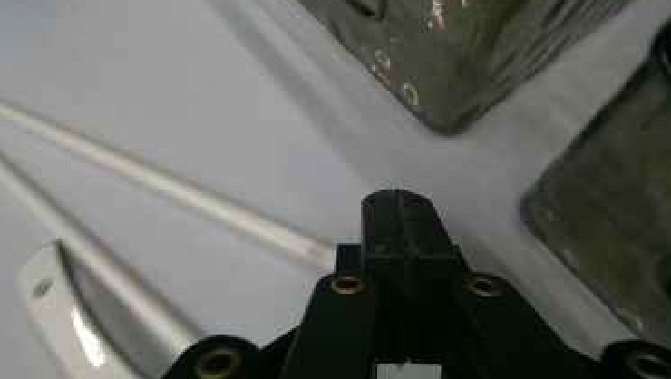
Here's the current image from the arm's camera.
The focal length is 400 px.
Input: Does point (x=111, y=280) appear deeper in the image than point (x=256, y=378)?
Output: yes
Input: Does point (x=608, y=153) appear deeper in the image than point (x=234, y=283)?
Output: no
Input: What's the camera depth reading for point (x=485, y=194) in centimeters?
Output: 13.2
Input: Camera-to-white spoon near (x=69, y=336) range in centimeters?
Output: 12.3
Input: Point (x=111, y=280) to point (x=256, y=378), how far in centimeters?
Output: 10.6
Input: quick q: point (x=269, y=214) under 9 centimeters from the cam?
Output: no
